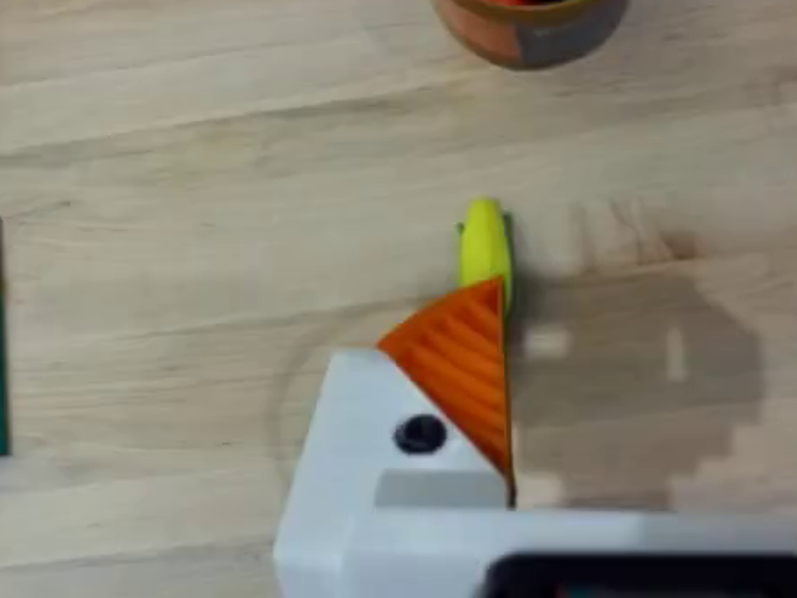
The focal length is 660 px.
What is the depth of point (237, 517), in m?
0.42
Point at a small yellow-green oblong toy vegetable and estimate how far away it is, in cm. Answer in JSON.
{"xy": [483, 246], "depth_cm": 39.8}
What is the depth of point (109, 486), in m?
0.43
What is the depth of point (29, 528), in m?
0.43
